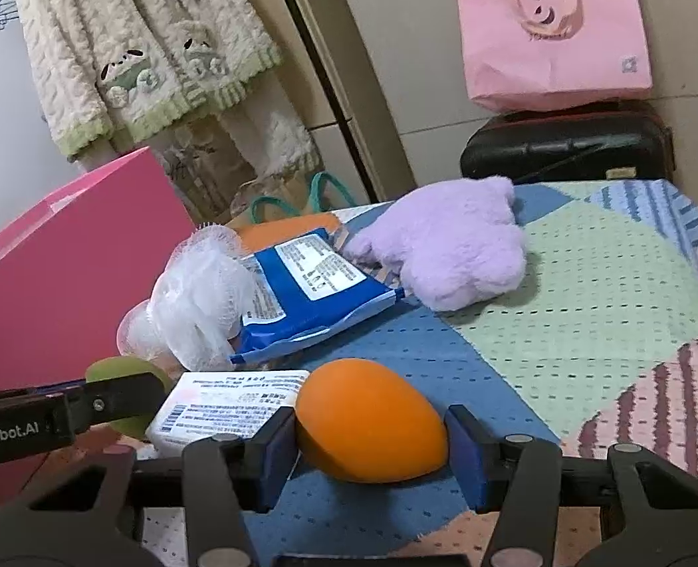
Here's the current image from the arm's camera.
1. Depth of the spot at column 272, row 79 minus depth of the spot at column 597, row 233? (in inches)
~37.1 inches
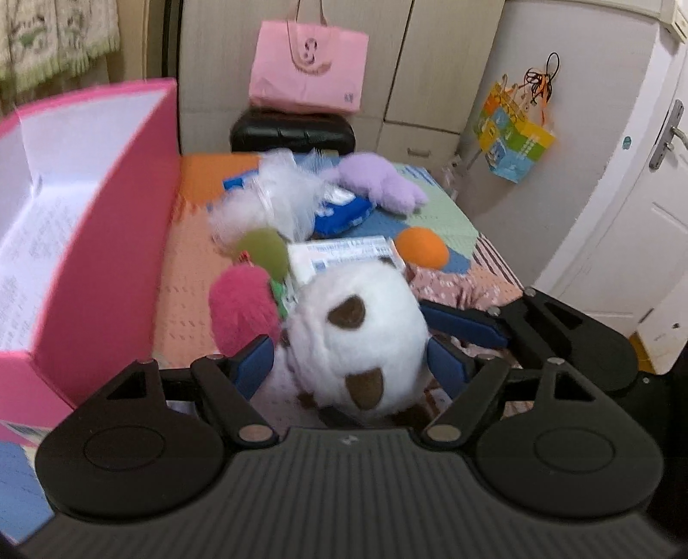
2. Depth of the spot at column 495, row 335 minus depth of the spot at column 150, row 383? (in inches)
~3.0 inches
